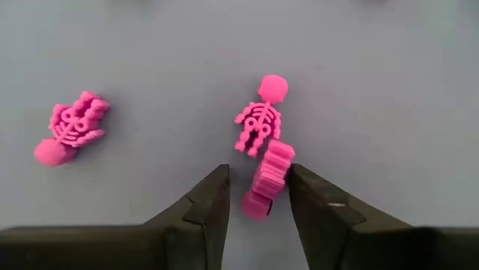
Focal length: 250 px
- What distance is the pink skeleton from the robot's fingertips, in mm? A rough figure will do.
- approx. 13 mm
